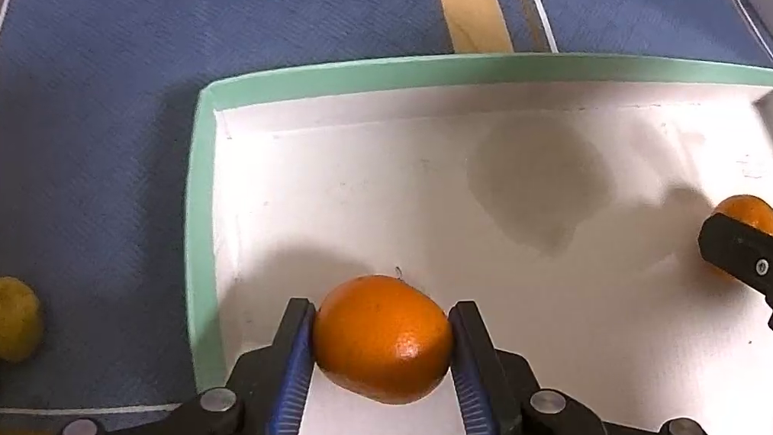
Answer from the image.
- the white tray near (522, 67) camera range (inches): 5.8
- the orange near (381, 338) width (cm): 3.3
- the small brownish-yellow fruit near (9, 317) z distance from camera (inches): 4.1
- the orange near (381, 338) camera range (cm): 10.1
